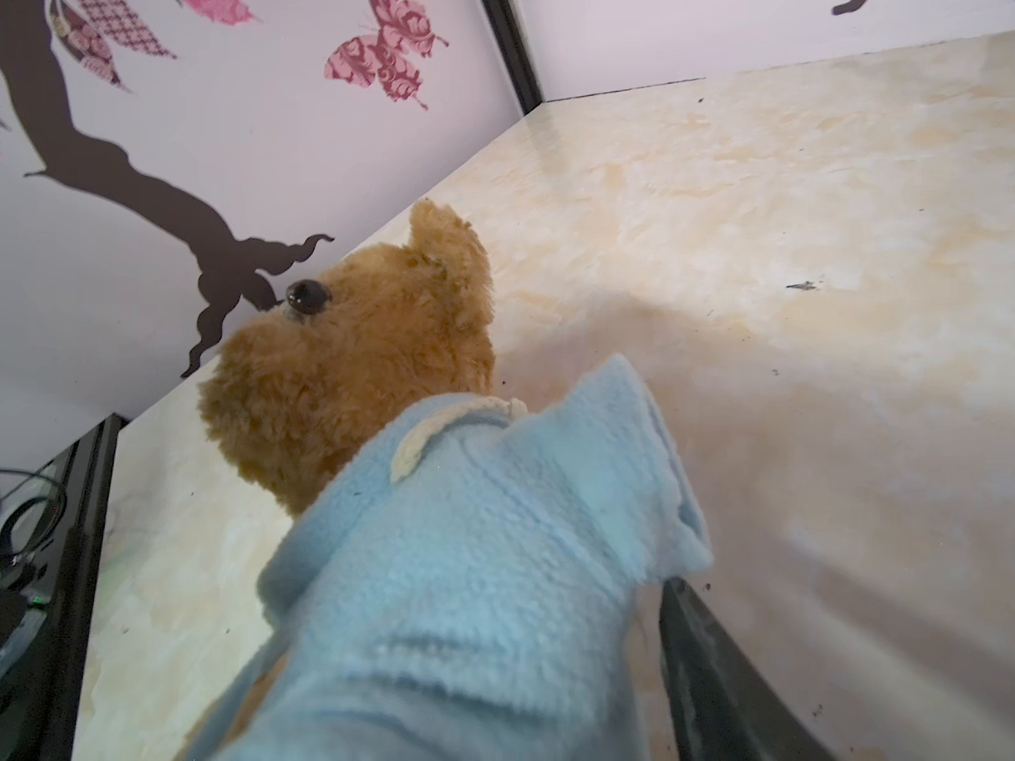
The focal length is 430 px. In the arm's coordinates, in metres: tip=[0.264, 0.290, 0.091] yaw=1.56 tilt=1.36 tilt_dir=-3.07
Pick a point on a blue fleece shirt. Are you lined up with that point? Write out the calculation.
Blue fleece shirt: pixel (448, 588)
Going straight down, the gripper lands at: (542, 604)
Offset right in the picture ≈ -0.009 m
Offset up in the picture ≈ -0.005 m (measured in the arm's xy plane; from this camera angle, the point appears above the landing spot)
Picture right, in the arm's axes = (cos(yaw), sin(yaw)) = (cos(1.56), sin(1.56)) = (0.011, 1.000)
Picture up, in the arm's axes = (-sin(yaw), cos(yaw)) = (-1.000, 0.011)
Move = offset right × picture right + offset up × picture up = -0.009 × (0.011, 1.000) + (-0.005) × (-1.000, 0.011) = (0.005, -0.009) m
New position = tip + move = (0.264, 0.290) + (0.005, -0.009) = (0.269, 0.281) m
Distance to move = √(0.005² + (-0.009)²) = 0.010 m
Lined up (within 0.02 m)? 0.010 < 0.02, so yes
